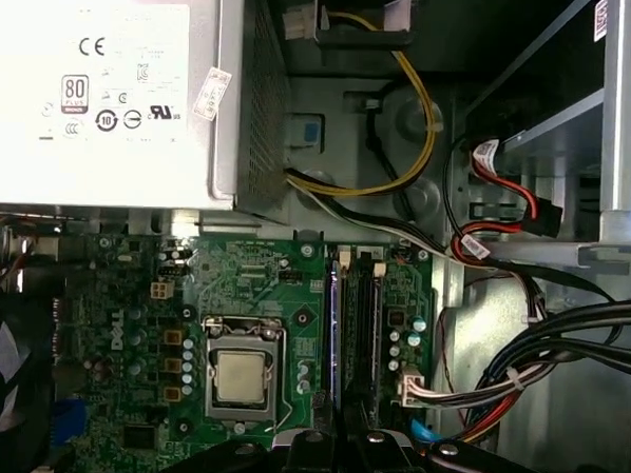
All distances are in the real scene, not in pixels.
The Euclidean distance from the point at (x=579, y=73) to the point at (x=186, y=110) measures 13.0 cm.
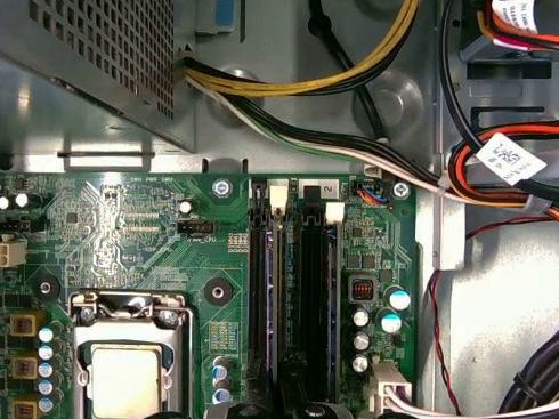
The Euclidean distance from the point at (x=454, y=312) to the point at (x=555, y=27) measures 11.6 cm.
